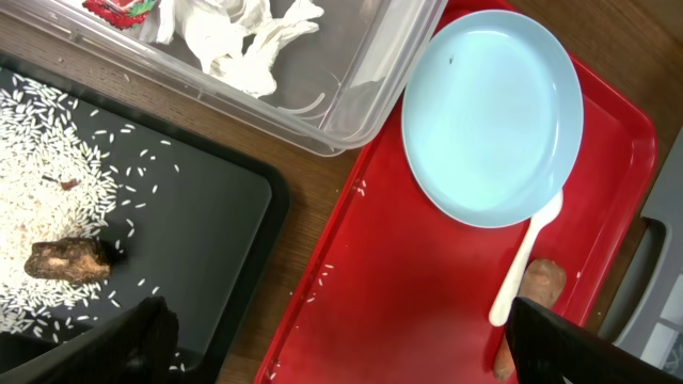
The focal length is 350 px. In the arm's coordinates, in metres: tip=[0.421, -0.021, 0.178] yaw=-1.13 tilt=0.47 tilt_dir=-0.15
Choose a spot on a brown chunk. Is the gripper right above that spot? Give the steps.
Brown chunk: pixel (69, 259)
Where the gripper would land: (277, 218)
Gap right in the picture ≈ -0.134 m
Gap up in the picture ≈ -0.020 m
Picture right, in the arm's axes = (cos(yaw), sin(yaw)) = (cos(-1.13), sin(-1.13)) = (0.427, -0.904)
Picture up, in the arm's axes = (-sin(yaw), cos(yaw)) = (0.904, 0.427)
Move = gap right × picture right + gap up × picture up = -0.134 × (0.427, -0.904) + (-0.020) × (0.904, 0.427) = (-0.075, 0.113) m
Goal = tip + move = (0.421, -0.021) + (-0.075, 0.113) = (0.346, 0.092) m
Length of the move = √((-0.075)² + 0.113²) = 0.136 m
Lined up (within 0.02 m)? 0.136 ≥ 0.02, so no
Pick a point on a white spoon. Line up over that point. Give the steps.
White spoon: pixel (541, 219)
Where the gripper would land: (277, 218)
Gap right in the picture ≈ 0.257 m
Gap up in the picture ≈ -0.008 m
Picture right, in the arm's axes = (cos(yaw), sin(yaw)) = (cos(-1.13), sin(-1.13)) = (0.427, -0.904)
Picture up, in the arm's axes = (-sin(yaw), cos(yaw)) = (0.904, 0.427)
Move = gap right × picture right + gap up × picture up = 0.257 × (0.427, -0.904) + (-0.008) × (0.904, 0.427) = (0.103, -0.236) m
Goal = tip + move = (0.421, -0.021) + (0.103, -0.236) = (0.524, -0.257) m
Length of the move = √(0.103² + (-0.236)²) = 0.257 m
Lined up before moving (within 0.02 m)? 0.257 ≥ 0.02, so no
